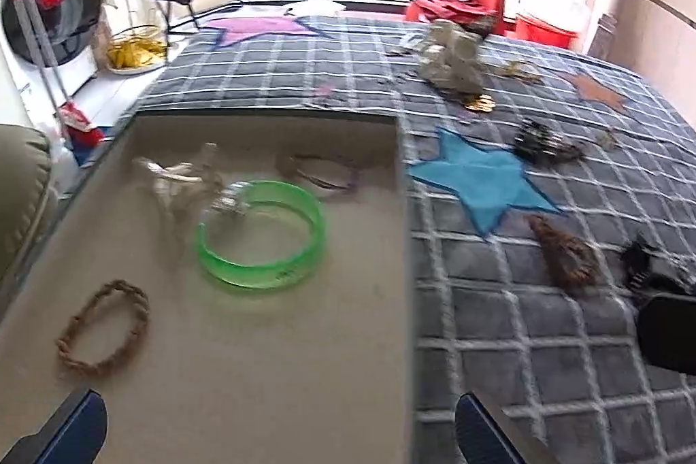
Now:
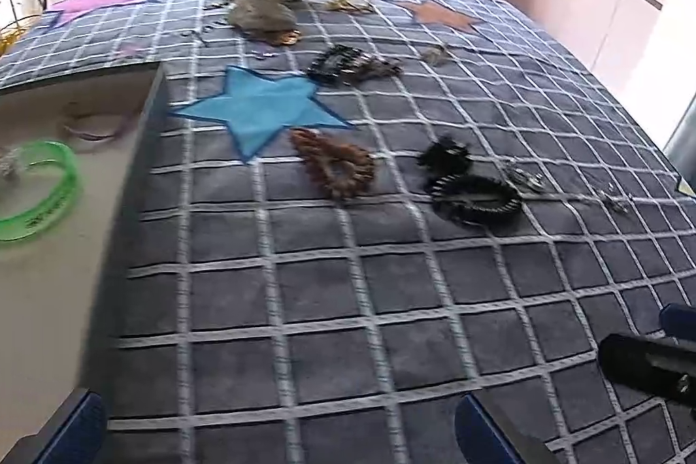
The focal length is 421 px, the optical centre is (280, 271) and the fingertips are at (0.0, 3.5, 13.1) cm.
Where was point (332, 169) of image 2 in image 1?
[565, 260]
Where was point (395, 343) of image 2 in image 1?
[614, 424]
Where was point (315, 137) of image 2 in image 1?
[549, 226]
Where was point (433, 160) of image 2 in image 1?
[630, 256]
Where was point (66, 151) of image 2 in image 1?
[311, 197]
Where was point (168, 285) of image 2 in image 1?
[437, 360]
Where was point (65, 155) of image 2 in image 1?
[311, 202]
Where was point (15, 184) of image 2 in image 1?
[240, 222]
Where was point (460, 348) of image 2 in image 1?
[654, 428]
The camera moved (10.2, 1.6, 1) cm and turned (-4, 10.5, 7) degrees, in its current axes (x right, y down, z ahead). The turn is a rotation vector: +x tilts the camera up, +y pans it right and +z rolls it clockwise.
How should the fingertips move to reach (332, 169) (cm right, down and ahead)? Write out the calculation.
Match in image 1: (565, 260)
Lens distortion: too large to triangulate
Depth ≈ 24.2 cm
Right of the camera ≈ 3.1 cm
Down from the camera ≈ -6.0 cm
Offset = (right, down, depth) - fingertips = (3.1, -6.0, 24.2) - (0.0, 3.5, 13.1) = (3.1, -9.5, 11.1) cm
Between the fingers? no
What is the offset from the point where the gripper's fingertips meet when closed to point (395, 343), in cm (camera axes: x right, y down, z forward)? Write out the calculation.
Match in image 1: (614, 424)
Lens distortion: too large to triangulate
Depth ≈ 18.7 cm
Right of the camera ≈ 5.3 cm
Down from the camera ≈ 3.3 cm
Offset = (right, down, depth) - fingertips = (5.3, 3.3, 18.7) - (0.0, 3.5, 13.1) = (5.3, -0.2, 5.6) cm
Between the fingers? no
